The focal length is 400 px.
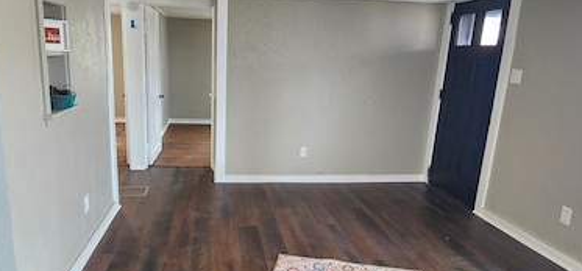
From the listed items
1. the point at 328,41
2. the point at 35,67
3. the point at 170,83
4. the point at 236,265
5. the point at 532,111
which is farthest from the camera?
the point at 170,83

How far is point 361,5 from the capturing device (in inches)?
180

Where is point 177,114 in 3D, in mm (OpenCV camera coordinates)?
(-2434, -433, 8316)

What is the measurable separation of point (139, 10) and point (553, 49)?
4.14 metres

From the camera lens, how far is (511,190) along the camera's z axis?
3.74 m

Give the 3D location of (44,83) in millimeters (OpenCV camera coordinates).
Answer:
(-1318, -276, 2054)

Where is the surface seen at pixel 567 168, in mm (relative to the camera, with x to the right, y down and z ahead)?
(2068, 262, 3180)

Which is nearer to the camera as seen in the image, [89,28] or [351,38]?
[89,28]

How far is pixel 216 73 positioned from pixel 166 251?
217 centimetres

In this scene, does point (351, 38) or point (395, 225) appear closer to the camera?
point (395, 225)

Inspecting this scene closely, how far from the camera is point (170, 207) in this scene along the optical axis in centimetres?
380

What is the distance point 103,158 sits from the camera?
3318 millimetres

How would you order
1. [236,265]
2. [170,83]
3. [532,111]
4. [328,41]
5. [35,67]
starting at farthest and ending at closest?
[170,83], [328,41], [532,111], [236,265], [35,67]

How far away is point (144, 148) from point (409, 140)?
331cm

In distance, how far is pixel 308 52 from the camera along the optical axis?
456cm

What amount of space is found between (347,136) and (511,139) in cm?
171

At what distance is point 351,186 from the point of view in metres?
4.83

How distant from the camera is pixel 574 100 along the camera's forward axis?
124 inches

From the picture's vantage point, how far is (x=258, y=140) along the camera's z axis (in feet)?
15.3

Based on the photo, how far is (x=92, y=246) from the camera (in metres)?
2.88

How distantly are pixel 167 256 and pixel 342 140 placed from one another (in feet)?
8.61

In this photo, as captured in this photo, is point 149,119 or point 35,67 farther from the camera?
point 149,119

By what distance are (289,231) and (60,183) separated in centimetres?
188
